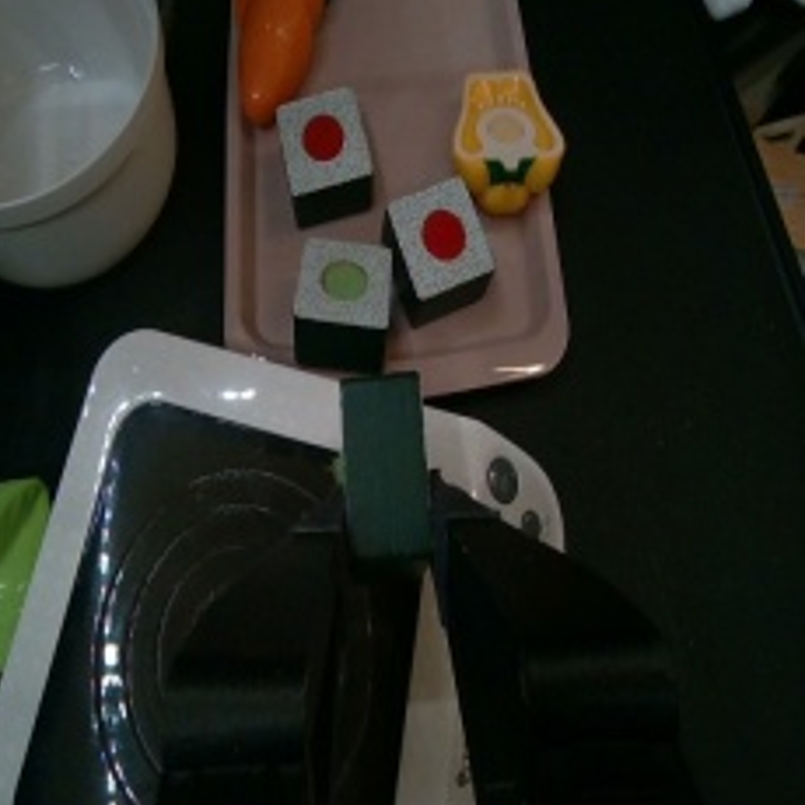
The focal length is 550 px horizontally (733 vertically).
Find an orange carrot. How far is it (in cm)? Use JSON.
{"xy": [278, 22], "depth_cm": 27.3}
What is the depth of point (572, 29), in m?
0.31
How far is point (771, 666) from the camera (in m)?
0.22
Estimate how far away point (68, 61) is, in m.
0.28
